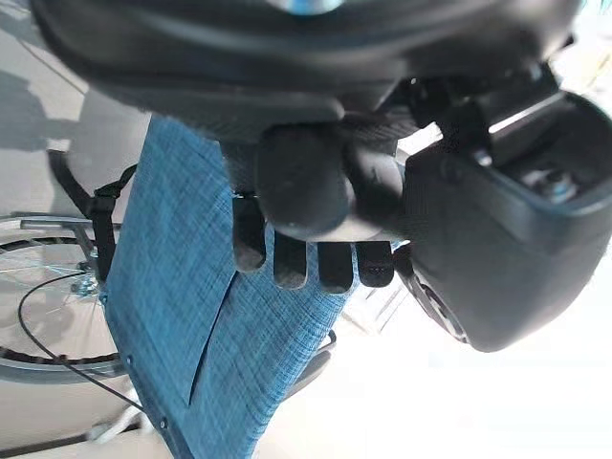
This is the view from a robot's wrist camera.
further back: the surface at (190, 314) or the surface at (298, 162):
surface at (190, 314)
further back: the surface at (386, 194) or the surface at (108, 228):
surface at (108, 228)
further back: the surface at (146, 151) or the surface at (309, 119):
surface at (146, 151)
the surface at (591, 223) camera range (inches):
1.8
